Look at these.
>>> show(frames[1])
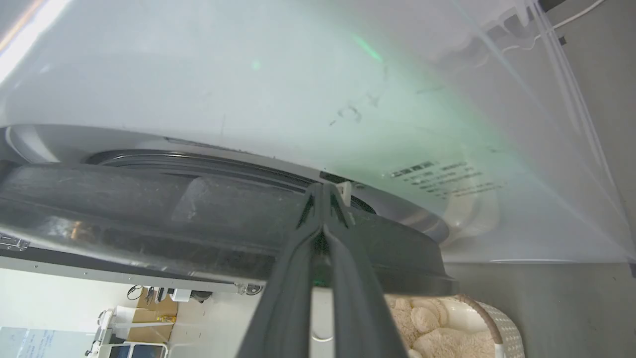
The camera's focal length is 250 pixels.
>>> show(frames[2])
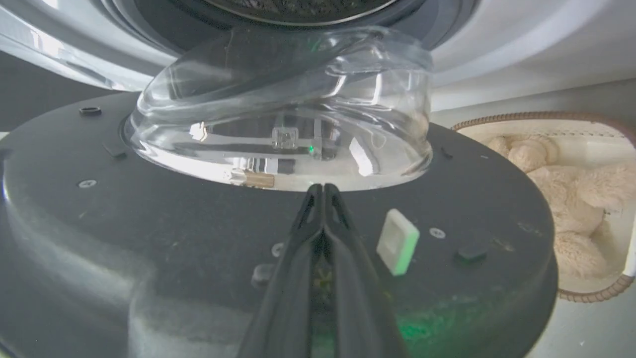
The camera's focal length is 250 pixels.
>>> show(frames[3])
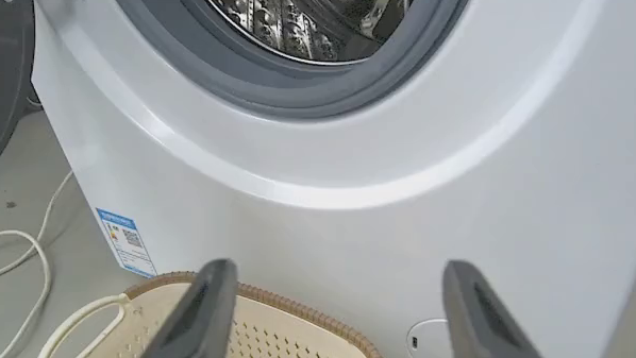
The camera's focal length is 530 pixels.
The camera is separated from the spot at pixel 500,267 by 41 cm.
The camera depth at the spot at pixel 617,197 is 33 cm.
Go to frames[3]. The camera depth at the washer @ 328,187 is 47 cm.
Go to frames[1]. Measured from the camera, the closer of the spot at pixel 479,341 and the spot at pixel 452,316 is the spot at pixel 479,341.
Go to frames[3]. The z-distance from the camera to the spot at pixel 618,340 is 60 cm.
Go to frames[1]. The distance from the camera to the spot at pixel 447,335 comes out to 44 cm.
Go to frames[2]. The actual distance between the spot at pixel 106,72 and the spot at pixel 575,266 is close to 70 cm.
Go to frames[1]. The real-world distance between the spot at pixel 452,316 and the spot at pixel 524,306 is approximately 13 cm.
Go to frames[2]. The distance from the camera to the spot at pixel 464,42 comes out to 27 cm.
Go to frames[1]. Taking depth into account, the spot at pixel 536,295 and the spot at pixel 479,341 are 13 cm apart.
